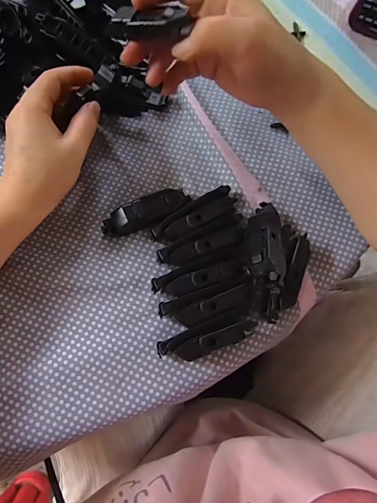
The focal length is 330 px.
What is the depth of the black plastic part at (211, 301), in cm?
26.0
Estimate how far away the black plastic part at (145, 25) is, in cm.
22.4
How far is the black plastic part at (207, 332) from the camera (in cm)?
25.4
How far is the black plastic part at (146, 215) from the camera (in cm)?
27.6
